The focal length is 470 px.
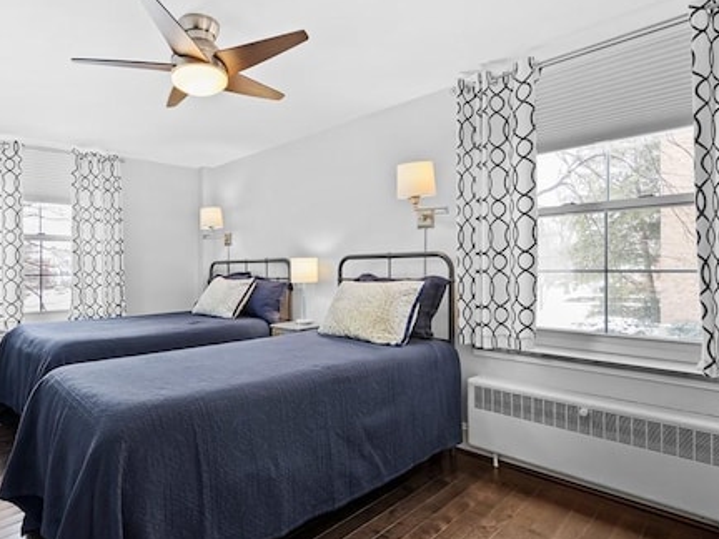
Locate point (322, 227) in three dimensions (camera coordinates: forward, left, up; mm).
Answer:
(4119, 357, 377)

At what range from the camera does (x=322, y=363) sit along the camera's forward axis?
2251 millimetres

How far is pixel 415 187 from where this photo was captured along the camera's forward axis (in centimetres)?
314

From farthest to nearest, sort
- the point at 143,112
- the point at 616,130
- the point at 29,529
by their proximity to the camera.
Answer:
1. the point at 143,112
2. the point at 616,130
3. the point at 29,529

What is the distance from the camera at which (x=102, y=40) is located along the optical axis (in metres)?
2.28

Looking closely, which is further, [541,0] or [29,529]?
[541,0]

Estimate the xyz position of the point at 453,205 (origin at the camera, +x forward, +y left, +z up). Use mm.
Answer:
(3252, -603, 431)

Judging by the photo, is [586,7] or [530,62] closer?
[586,7]

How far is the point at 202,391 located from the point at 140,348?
5.45 feet

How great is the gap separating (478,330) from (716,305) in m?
1.11

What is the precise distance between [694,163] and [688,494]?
1.48 metres

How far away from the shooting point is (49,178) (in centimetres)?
407

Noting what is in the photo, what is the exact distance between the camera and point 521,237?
2853 mm

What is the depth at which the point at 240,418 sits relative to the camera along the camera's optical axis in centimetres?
174

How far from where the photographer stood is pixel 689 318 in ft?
8.46

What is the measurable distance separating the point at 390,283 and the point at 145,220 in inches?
125

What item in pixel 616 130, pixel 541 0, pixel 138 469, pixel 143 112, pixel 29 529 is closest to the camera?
pixel 138 469

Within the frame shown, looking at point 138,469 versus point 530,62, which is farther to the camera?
point 530,62

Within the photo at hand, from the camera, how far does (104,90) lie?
115 inches

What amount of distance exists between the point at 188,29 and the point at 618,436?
2.88 metres

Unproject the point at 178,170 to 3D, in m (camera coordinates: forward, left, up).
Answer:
(5.18, 2.13, 1.16)

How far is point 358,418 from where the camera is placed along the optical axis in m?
2.25

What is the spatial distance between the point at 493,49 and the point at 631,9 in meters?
0.63
